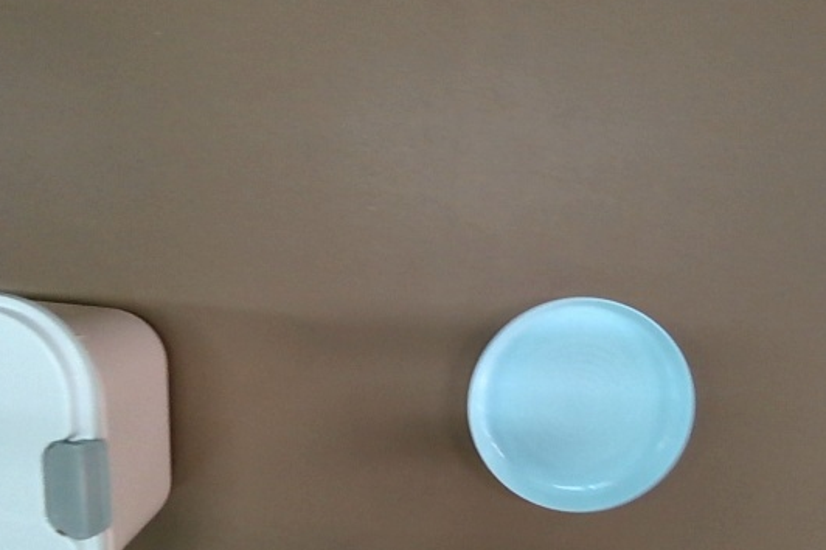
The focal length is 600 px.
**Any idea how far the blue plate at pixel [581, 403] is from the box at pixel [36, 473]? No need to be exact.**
about 0.40 m

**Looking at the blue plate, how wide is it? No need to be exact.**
about 0.19 m

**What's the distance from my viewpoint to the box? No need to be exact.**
about 0.38 m

